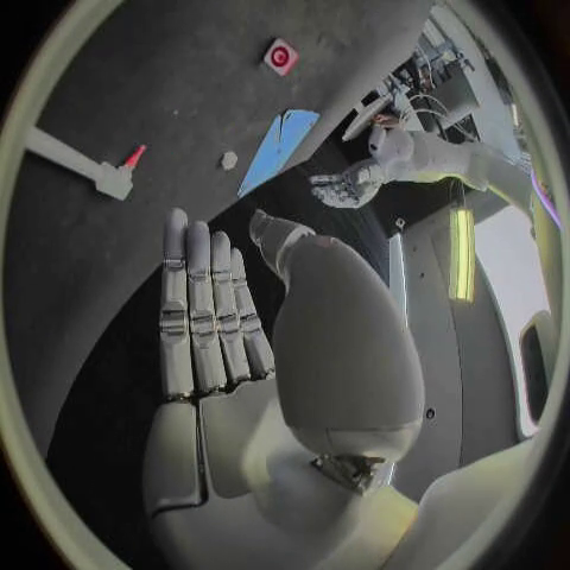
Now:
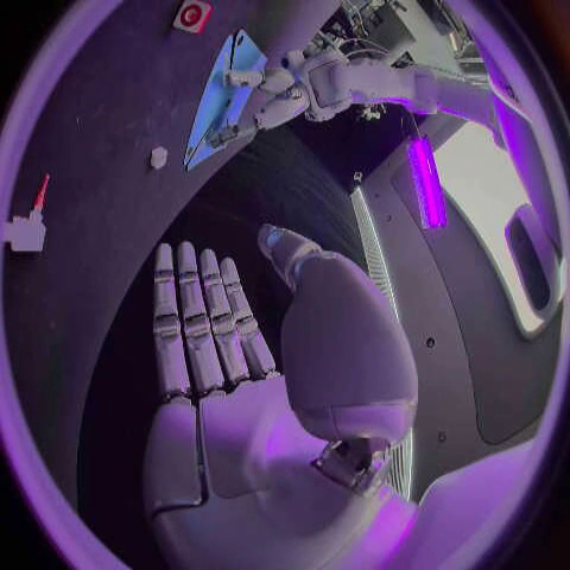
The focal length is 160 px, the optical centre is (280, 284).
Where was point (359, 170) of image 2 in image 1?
[402, 217]
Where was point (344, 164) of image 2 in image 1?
[390, 207]
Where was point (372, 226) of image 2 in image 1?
[403, 277]
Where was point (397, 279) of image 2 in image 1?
[414, 339]
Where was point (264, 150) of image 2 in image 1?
[316, 169]
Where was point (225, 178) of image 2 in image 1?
[274, 184]
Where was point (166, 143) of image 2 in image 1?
[238, 151]
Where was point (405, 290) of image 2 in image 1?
[420, 352]
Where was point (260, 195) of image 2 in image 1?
[304, 211]
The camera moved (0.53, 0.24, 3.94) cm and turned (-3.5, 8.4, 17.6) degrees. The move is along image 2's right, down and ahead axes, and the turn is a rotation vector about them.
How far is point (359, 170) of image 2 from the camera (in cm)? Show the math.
Match in image 1: (402, 217)
Lens distortion: too large to triangulate
Depth by eye ≈ 220.1 cm
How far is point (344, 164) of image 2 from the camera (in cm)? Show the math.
Match in image 1: (390, 207)
Lens distortion: too large to triangulate
Depth by eye ≈ 221.5 cm
